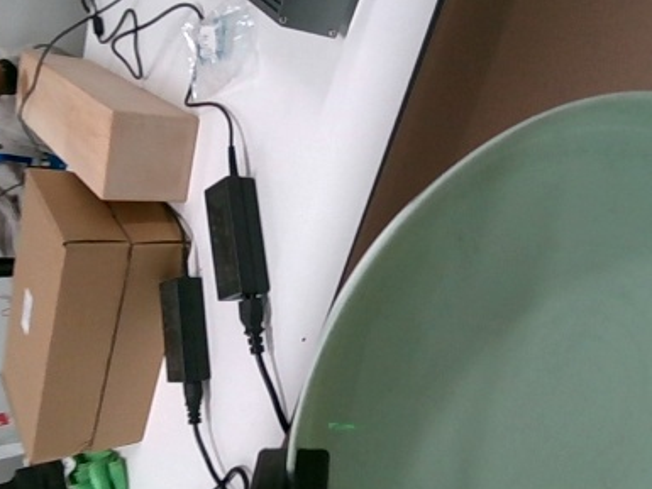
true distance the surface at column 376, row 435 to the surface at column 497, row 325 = 43 millimetres
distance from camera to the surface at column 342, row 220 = 486 millimetres
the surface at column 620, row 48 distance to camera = 315 millimetres
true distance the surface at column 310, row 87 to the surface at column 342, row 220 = 114 millimetres
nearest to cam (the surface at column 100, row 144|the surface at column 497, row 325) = The surface at column 497, row 325
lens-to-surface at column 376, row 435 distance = 164 millimetres
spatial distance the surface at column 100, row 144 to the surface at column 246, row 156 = 156 millimetres
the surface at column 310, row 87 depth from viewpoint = 517 millimetres
